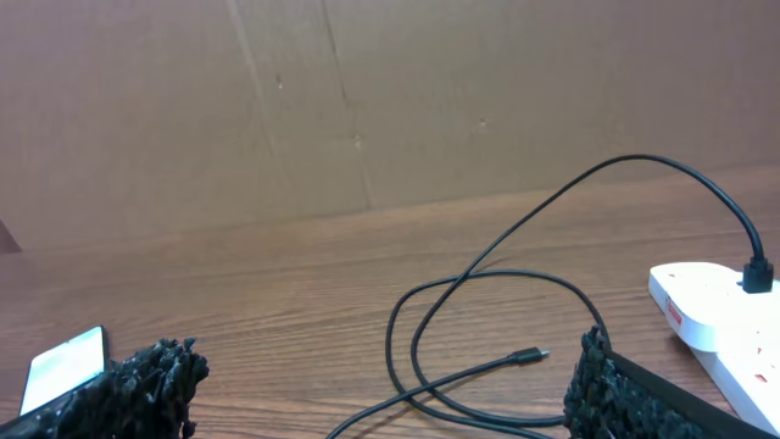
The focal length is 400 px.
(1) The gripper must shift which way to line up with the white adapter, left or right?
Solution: right
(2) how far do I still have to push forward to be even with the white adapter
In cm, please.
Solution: about 12.9 cm
